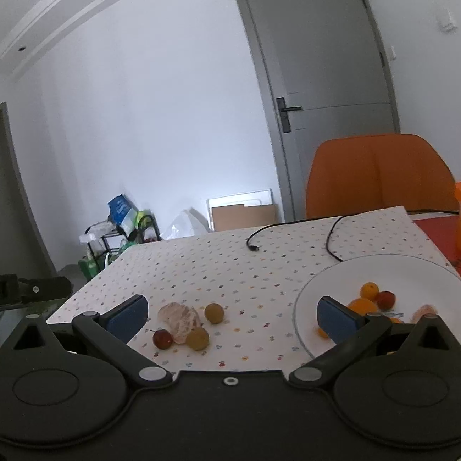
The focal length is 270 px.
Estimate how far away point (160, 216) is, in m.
2.032
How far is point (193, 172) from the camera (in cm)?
183.6
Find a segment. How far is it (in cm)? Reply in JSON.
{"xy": [180, 319], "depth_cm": 33.0}
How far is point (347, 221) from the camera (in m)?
0.513
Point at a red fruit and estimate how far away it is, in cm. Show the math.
Pixel: (162, 339)
Endpoints: (154, 331), (170, 346)
Apparent span = √((170 - 154)² + (346 - 331)²) = 22 px
Physical span ≈ 2.6 cm
Depth = focal length × physical span / apparent span = 270 × 2.6 / 22 = 31.9 cm
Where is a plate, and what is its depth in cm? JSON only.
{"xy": [436, 280], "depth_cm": 24.5}
